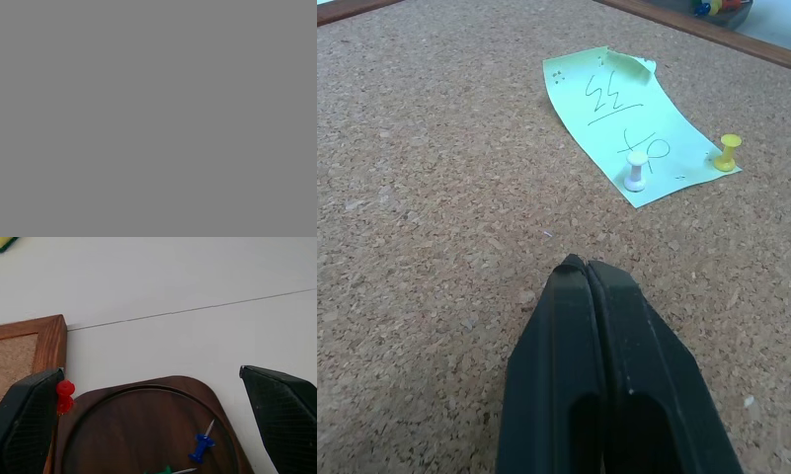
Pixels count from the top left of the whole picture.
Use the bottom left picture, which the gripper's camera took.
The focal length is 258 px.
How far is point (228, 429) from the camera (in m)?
0.14
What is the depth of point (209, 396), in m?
0.15
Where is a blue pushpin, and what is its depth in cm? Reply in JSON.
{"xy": [203, 443], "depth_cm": 13.3}
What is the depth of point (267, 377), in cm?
8.2
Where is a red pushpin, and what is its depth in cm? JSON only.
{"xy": [64, 393], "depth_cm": 9.4}
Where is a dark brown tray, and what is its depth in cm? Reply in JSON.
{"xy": [130, 450], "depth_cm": 13.6}
